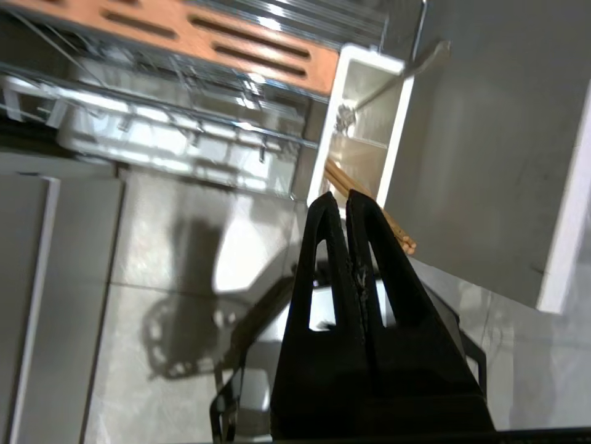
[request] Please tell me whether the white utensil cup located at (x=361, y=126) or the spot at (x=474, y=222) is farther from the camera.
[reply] the white utensil cup located at (x=361, y=126)
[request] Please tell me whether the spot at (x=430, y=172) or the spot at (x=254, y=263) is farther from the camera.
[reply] the spot at (x=254, y=263)
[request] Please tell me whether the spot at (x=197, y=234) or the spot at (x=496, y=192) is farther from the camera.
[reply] the spot at (x=197, y=234)
